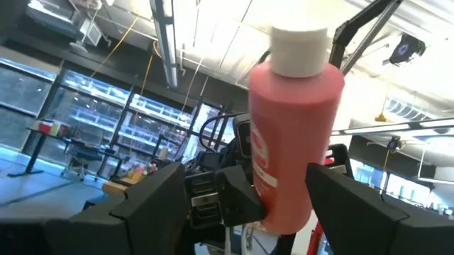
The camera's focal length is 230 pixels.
Determine the left-right offset of the white cap at pixel column 300, row 29 from the fingertips.
The off-center distance of the white cap at pixel column 300, row 29 from the gripper centerline is 20 mm right.

In the eye-in-hand camera, how far vertically is the white cap at pixel column 300, row 29 from the gripper's approach line?
To line the gripper up with the white cap at pixel column 300, row 29 in its own frame, it must move 62 mm up.

Robot, how far forward along the gripper's pointing direction is the white cap at pixel column 300, row 29 from your fingertips?
Along the tool axis, the white cap at pixel column 300, row 29 sits beyond the tool tip by 8 mm.

